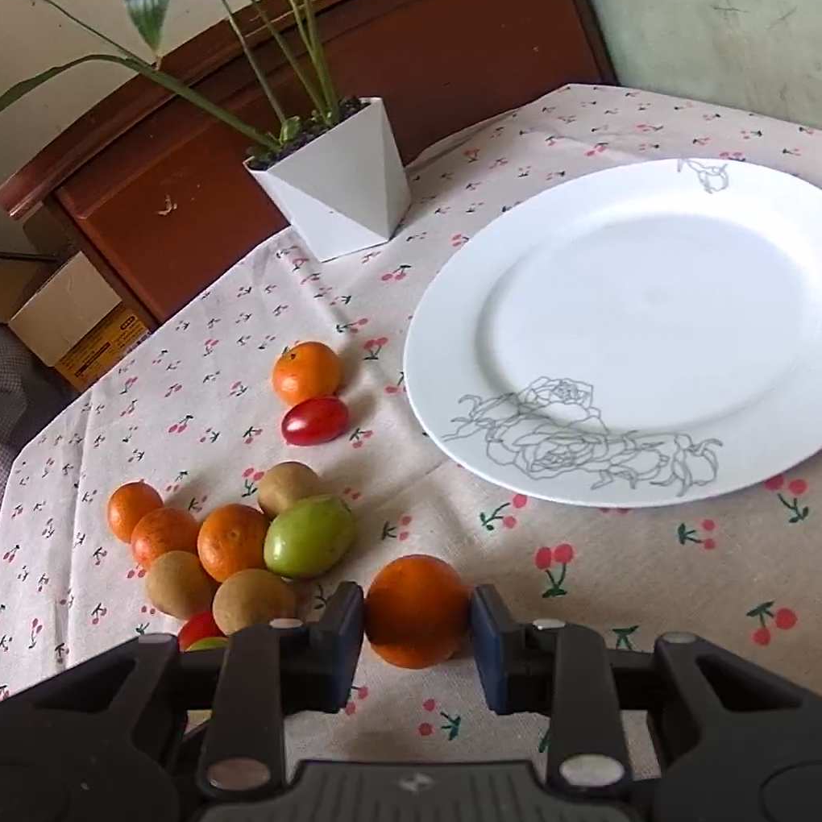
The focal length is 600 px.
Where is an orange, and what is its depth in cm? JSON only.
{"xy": [415, 604], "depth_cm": 13.8}
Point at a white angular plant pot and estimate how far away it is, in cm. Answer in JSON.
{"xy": [339, 188], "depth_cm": 33.9}
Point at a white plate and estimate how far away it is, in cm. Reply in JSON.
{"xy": [653, 334], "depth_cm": 21.3}
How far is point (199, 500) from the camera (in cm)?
27.7
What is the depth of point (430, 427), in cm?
21.9
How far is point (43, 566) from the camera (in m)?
0.301
